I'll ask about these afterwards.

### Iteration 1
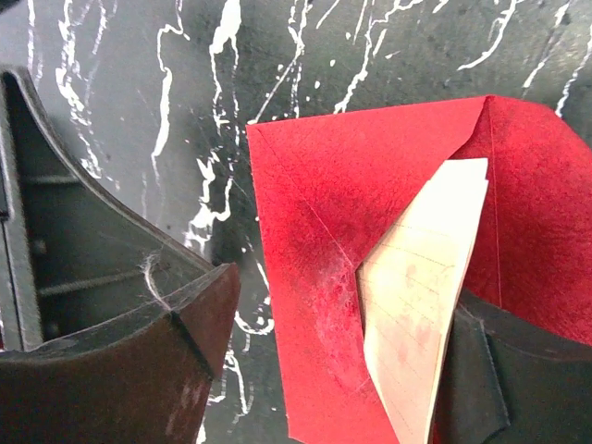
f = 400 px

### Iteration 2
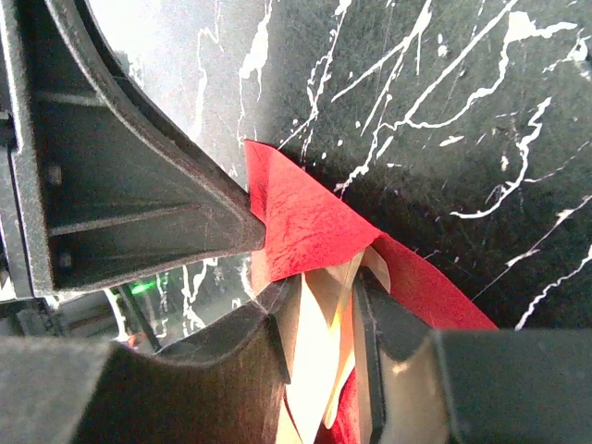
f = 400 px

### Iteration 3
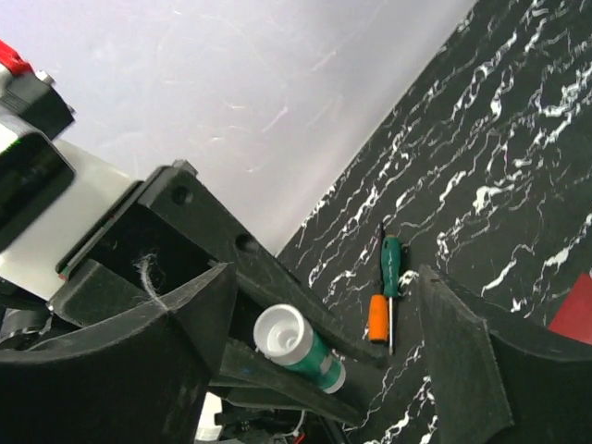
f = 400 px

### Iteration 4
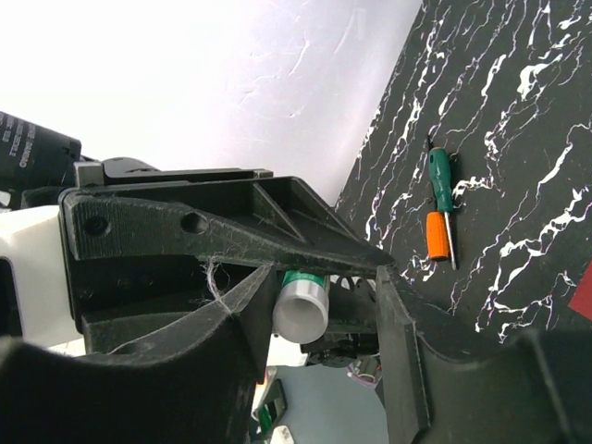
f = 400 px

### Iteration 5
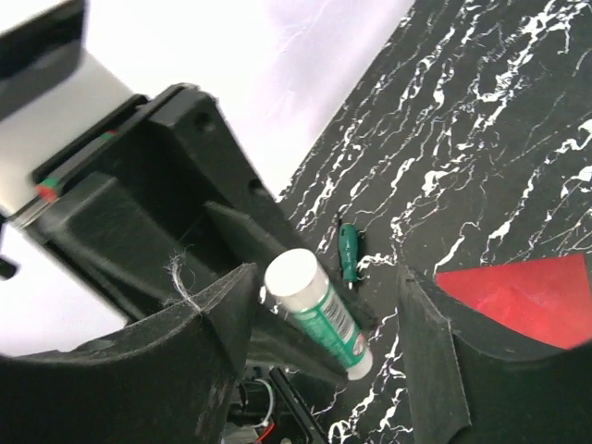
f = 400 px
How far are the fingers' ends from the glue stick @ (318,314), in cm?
1.5 cm.
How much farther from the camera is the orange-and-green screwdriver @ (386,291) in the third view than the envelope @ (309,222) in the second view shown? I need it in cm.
41.1 cm.
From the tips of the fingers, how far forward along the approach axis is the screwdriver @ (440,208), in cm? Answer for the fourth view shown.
26.9 cm.
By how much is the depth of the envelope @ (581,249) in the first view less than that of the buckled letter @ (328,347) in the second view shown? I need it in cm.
2.0 cm.
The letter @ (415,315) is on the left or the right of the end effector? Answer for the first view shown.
Right.
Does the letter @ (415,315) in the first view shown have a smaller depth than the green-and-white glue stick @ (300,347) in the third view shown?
Yep.
